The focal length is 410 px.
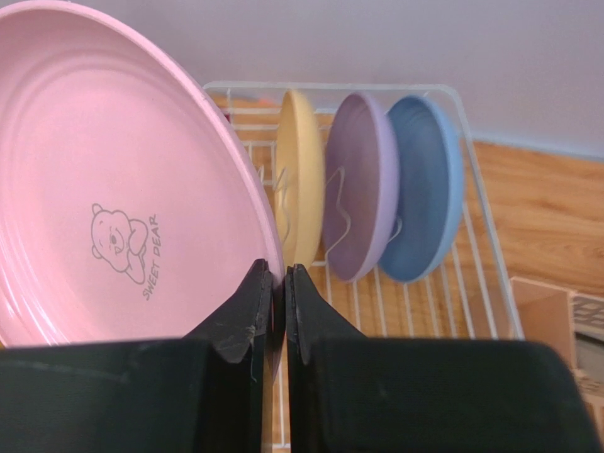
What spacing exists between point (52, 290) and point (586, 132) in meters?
0.691

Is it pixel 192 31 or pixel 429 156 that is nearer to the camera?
pixel 429 156

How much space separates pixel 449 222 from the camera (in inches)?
13.86

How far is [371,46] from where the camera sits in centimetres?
50.8

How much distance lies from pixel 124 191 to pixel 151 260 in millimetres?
32

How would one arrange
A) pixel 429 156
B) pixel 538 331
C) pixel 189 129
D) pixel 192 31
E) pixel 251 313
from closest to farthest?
pixel 251 313 < pixel 189 129 < pixel 429 156 < pixel 538 331 < pixel 192 31

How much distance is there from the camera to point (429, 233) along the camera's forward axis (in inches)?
15.31

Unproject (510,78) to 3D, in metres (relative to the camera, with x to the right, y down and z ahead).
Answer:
(0.266, -0.189, 0.528)

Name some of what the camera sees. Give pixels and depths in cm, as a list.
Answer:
- cream plate (300, 170): 32.8 cm

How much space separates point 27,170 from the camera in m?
0.189

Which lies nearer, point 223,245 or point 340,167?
point 223,245

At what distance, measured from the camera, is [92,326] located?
0.200 meters

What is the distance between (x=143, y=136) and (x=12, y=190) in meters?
0.091

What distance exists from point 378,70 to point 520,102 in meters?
0.201

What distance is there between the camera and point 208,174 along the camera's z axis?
15.2 cm

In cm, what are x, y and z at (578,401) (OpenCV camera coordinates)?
(2.2, 1.4, 3.3)

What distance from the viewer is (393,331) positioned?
486 mm

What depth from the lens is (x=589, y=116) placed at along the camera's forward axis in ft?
1.869
